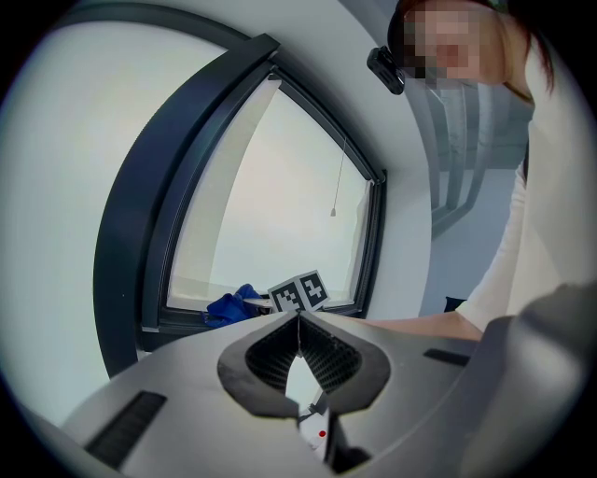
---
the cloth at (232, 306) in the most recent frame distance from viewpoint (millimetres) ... 283
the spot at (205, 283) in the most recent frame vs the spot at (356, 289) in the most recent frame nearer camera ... spot at (205, 283) in the most recent frame
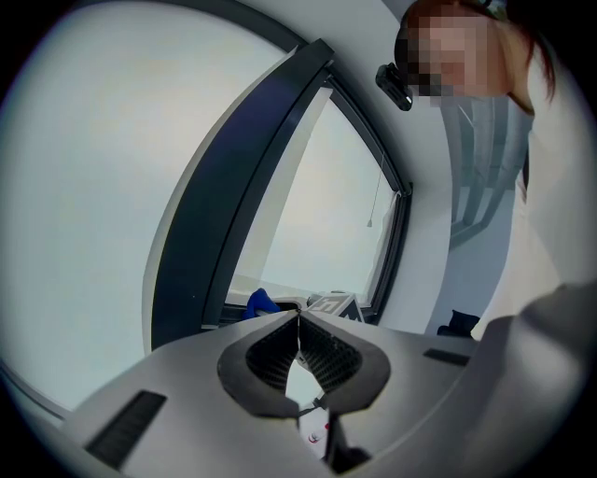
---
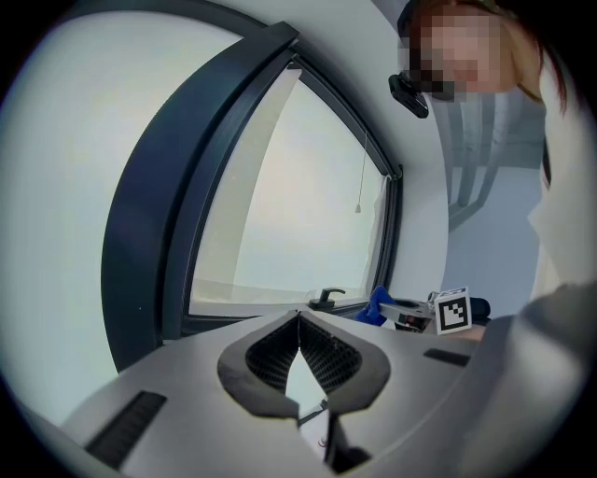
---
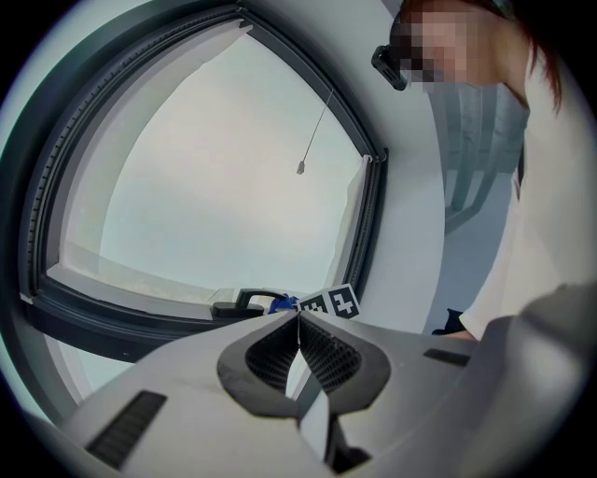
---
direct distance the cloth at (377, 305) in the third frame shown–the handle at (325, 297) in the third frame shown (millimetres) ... 199
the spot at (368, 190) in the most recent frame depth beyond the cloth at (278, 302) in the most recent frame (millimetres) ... 238
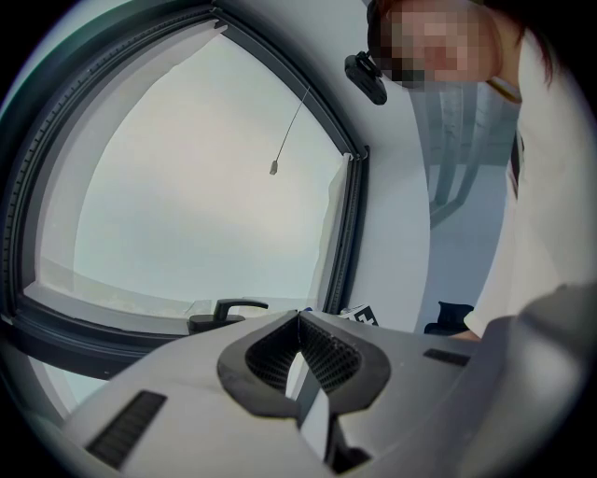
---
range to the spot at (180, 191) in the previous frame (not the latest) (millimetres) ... 203
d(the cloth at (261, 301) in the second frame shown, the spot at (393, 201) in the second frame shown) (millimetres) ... 914
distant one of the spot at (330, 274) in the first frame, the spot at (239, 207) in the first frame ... spot at (330, 274) in the first frame
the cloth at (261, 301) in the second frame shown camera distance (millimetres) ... 268
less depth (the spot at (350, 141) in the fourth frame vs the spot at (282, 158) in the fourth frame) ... spot at (282, 158) in the fourth frame
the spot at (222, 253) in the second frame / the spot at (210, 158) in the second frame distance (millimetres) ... 147
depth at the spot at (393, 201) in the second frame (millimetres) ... 769
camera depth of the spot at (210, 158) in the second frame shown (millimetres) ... 165
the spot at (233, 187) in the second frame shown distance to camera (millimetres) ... 192
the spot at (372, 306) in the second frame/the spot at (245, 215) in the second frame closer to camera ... spot at (245, 215) in the second frame
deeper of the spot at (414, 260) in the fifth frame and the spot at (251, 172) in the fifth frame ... spot at (414, 260) in the fifth frame
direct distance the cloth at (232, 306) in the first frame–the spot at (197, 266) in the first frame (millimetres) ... 124
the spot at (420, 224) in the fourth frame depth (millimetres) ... 439
